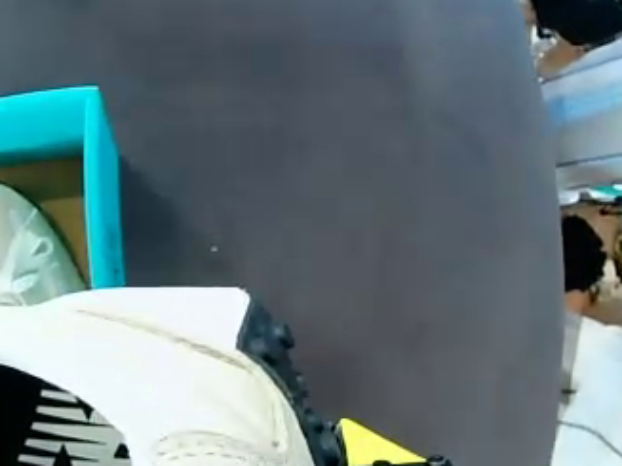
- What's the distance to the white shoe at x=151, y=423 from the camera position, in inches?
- 2.5 inches
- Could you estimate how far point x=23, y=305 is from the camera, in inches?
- 8.8 inches
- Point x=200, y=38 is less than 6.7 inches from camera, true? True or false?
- false
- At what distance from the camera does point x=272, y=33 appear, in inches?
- 16.0 inches
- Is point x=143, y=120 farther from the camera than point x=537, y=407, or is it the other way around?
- point x=537, y=407
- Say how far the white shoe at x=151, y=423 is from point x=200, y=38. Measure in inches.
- 15.7 inches
